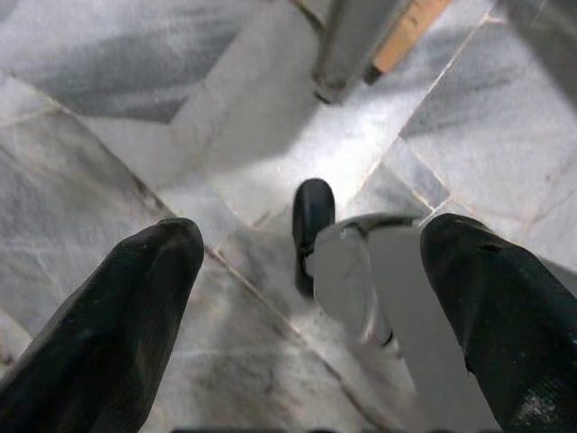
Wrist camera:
### What's the distance from my viewpoint to point 50,212 in millimeters? A rough figure will do.
616mm.

### I want to know how far point 91,168 is from the camera. Give it in millimeters. A rough figure will do.
612mm.

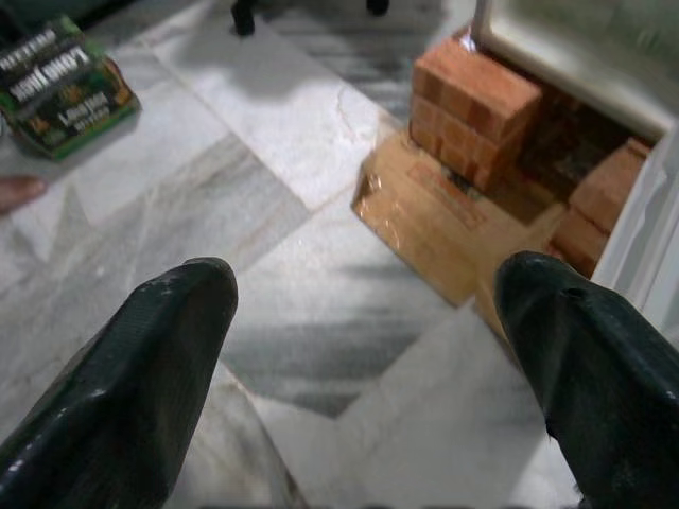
### What's the distance from my viewpoint to point 483,40 in millimeters? A rough figure will do.
702mm.

### I want to know how far point 392,220 is from the camera. Give it in millimeters. A rough figure will do.
824mm.

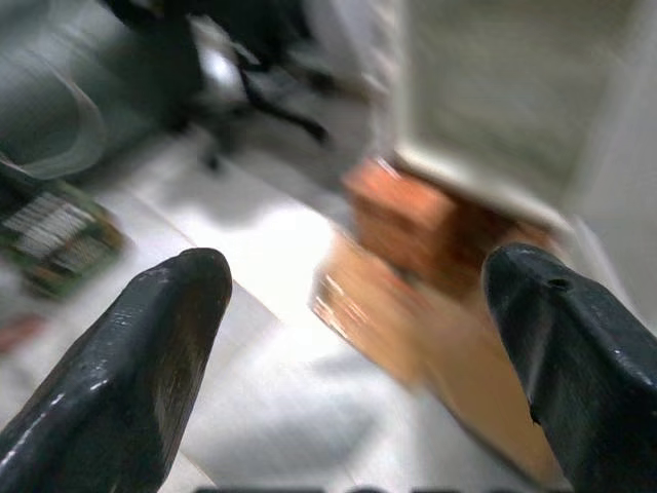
### What's the distance from my viewpoint to point 122,348 in millimeters? A rough figure will do.
60mm.

### I want to know how far point 448,126 is from the camera. Give it in millimeters. A rough figure will do.
832mm.

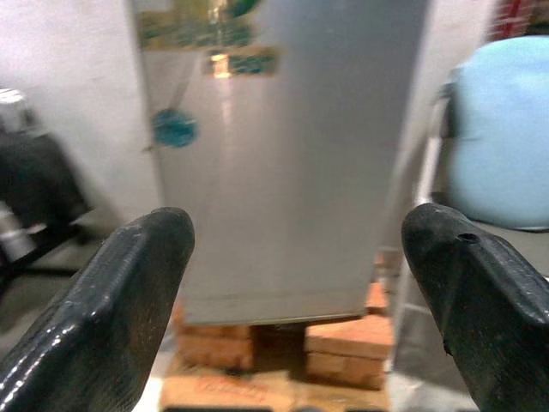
### What's the distance from my viewpoint to point 112,243 in millimeters? A rough figure will do.
74mm.

### I want to know how far point 319,398 is from the camera. Give it in millimeters. A rough figure will do.
899mm.

